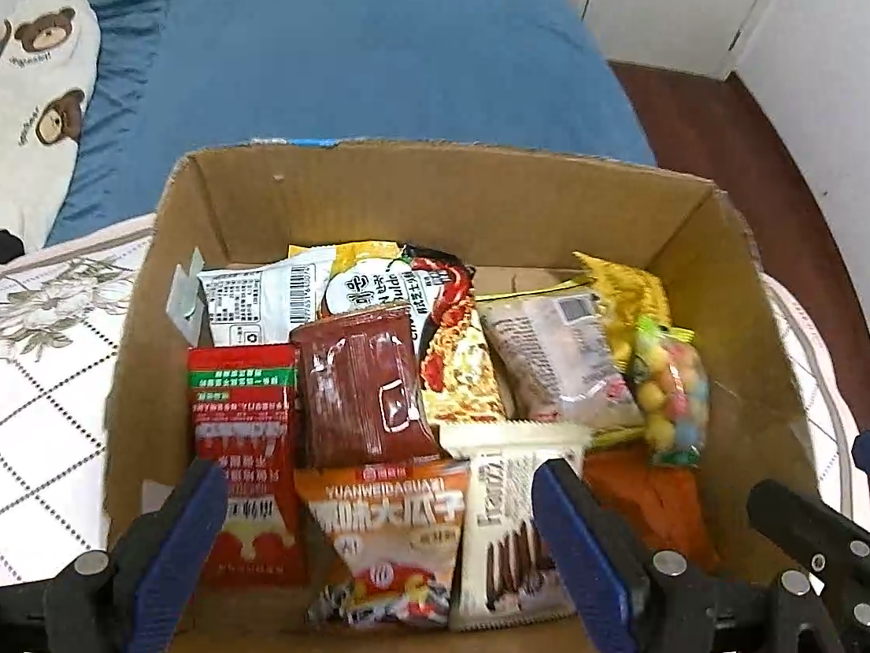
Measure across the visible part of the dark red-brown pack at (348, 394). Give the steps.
Actual size ≈ 6.4 cm
Edges: (297, 405), (419, 380)
Size in the image = √((419 - 297)² + (405 - 380)²) = 125 px
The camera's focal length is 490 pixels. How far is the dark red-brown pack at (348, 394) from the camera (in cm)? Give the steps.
Depth = focal length · actual size / size in the image = 490 · 6.4 / 125 = 25.1 cm
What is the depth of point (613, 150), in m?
0.808
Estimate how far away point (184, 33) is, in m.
0.966
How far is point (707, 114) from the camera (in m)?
1.469
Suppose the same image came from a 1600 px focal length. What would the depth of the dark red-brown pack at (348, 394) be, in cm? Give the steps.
Depth = focal length · actual size / size in the image = 1600 · 6.4 / 125 = 81.9 cm
